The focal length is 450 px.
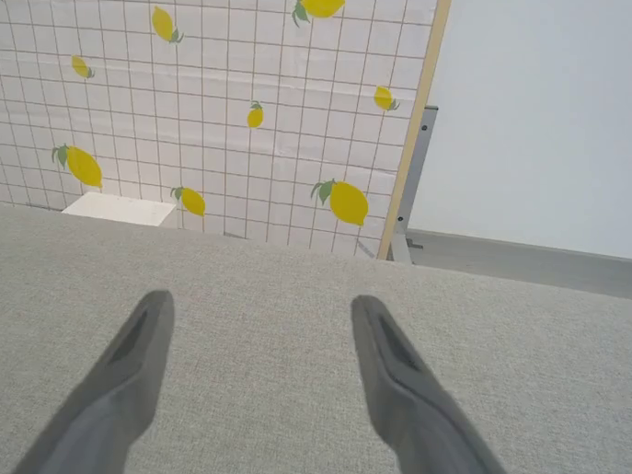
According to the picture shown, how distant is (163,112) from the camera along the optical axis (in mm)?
812

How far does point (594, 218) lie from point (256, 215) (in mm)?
693

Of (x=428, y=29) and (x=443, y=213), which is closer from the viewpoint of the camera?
(x=428, y=29)

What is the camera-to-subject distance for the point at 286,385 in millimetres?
276

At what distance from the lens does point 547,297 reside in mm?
425

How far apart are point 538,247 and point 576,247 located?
73mm

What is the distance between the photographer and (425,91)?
0.765 m

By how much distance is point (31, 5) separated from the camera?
73.7 cm

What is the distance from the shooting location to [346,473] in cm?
22.9

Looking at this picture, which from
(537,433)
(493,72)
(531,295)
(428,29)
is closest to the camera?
(537,433)

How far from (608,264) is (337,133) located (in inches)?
26.83

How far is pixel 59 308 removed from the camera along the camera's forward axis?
11.81 inches

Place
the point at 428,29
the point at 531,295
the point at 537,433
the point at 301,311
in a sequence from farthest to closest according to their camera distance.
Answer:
the point at 428,29
the point at 531,295
the point at 301,311
the point at 537,433

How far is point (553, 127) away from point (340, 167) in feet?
1.376

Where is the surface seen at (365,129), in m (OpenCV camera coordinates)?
(0.080, -0.181, 0.798)

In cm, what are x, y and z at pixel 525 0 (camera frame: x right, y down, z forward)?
(34.9, -39.8, 83.6)

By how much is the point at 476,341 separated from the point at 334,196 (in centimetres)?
54.2

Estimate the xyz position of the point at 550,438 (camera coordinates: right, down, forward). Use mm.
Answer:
(136, 118, 278)

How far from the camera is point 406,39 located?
2.398 feet

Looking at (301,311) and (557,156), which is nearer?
(301,311)

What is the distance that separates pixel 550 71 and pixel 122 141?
2.611ft

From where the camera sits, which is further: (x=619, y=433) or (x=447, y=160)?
(x=447, y=160)

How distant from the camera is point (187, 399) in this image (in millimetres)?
251
